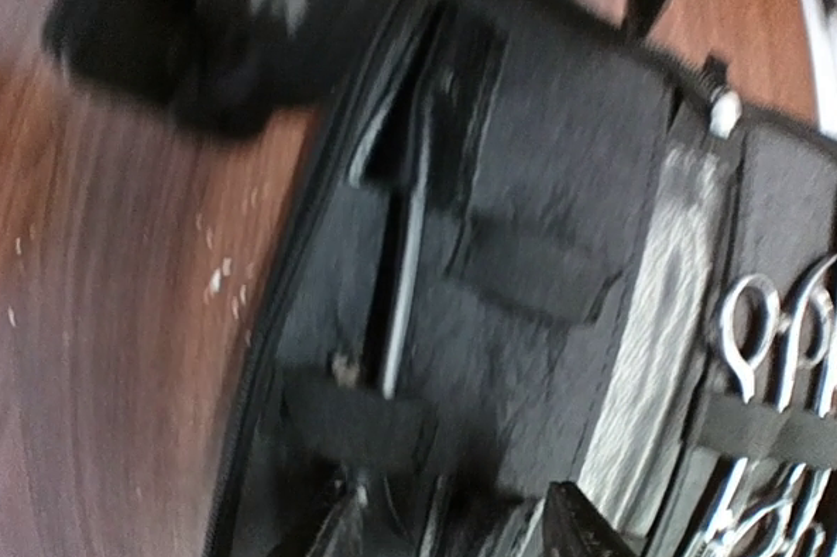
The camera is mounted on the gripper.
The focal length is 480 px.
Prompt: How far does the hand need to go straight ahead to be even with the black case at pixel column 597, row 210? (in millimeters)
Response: About 53 millimeters.

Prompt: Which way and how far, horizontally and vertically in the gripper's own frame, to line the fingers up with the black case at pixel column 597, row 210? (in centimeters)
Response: 3.8 centimeters to the right, then 4.8 centimeters up.

